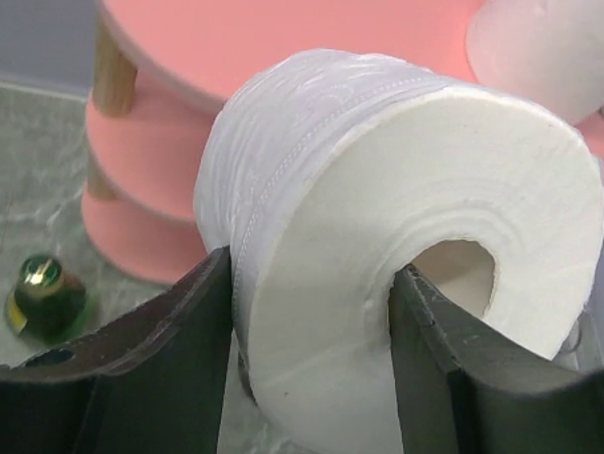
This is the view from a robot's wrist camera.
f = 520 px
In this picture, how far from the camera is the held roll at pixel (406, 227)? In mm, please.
128 millimeters
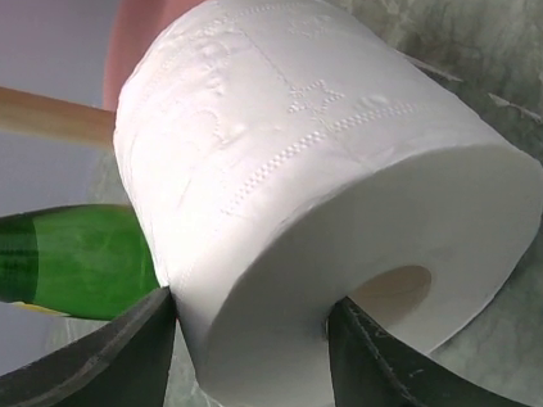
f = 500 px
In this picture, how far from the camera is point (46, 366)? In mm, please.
87 millimeters
